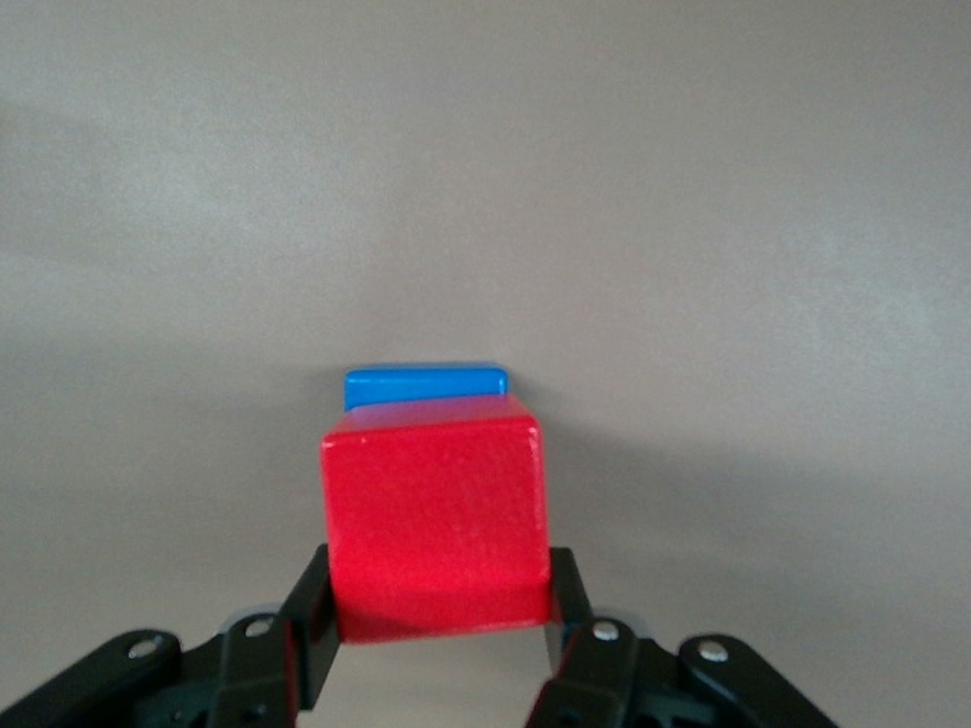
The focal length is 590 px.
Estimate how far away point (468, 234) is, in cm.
22.1
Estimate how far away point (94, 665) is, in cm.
10.3
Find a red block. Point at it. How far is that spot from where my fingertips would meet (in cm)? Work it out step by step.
Where the fingertips would meet: pixel (450, 580), depth: about 16.4 cm
Red block: pixel (436, 525), depth: about 13.2 cm
Ahead = object depth - fingertip depth = 13.2 - 16.4 = -3.2 cm
Right of the fingertips: about -0.1 cm
Down from the fingertips: about -2.4 cm
Distance = sqrt(ahead^2 + right^2 + down^2) = sqrt((-3.2)^2 + (-0.1)^2 + (-2.4)^2) = 4.0 cm
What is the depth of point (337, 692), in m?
0.230
